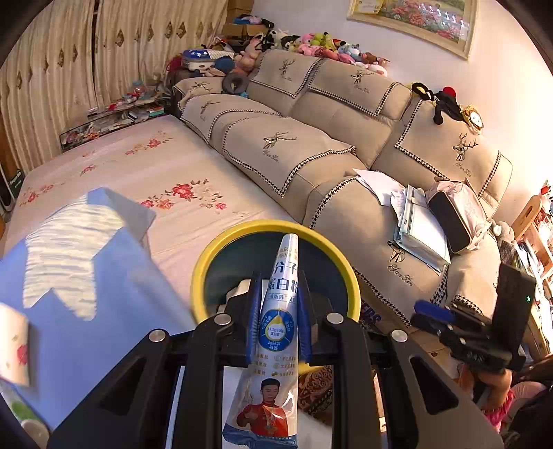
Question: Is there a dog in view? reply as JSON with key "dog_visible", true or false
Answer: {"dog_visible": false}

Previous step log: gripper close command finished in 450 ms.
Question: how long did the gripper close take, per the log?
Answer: The gripper close took 450 ms.

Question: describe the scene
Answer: A living room with a beige covered sofa and a floral floor, seen from a black gripper holding a printed packet in front of a round bin.

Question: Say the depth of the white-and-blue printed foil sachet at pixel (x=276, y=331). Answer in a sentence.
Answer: Relative to the camera, the white-and-blue printed foil sachet at pixel (x=276, y=331) sits at a depth of 3.3in.

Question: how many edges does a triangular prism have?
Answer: 9 edges

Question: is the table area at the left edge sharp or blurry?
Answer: Blurry

